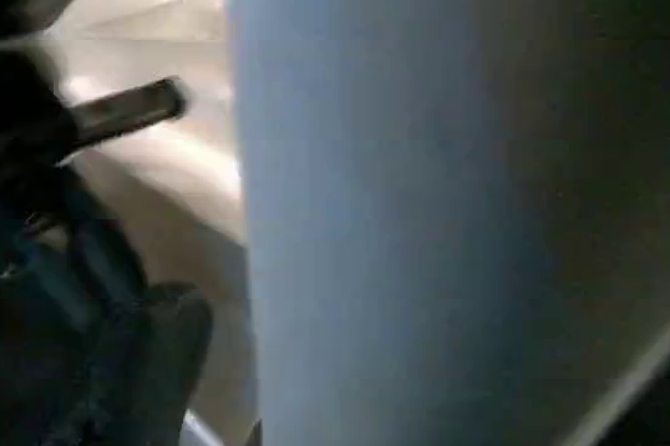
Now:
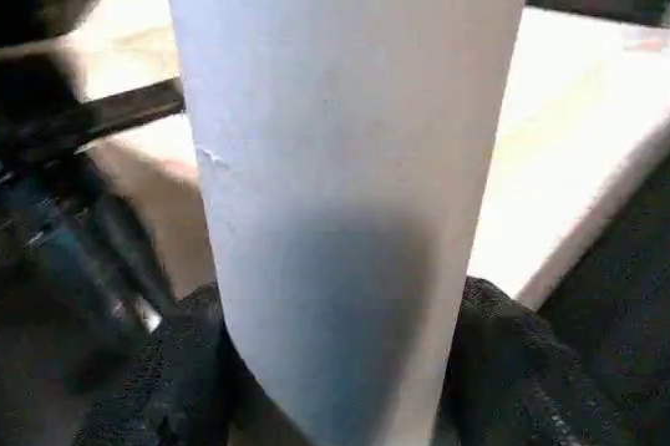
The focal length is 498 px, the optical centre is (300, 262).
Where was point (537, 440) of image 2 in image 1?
on the gripper
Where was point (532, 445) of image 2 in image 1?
on the gripper
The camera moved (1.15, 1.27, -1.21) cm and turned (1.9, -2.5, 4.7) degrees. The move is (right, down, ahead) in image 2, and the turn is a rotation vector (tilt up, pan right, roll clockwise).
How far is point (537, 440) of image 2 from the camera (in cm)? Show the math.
Same point in image 1: it moves with the camera, so can't triangulate
Depth ~ 6.7 cm
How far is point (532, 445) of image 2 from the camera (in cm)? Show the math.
Same point in image 1: it moves with the camera, so can't triangulate
Depth ~ 6.8 cm
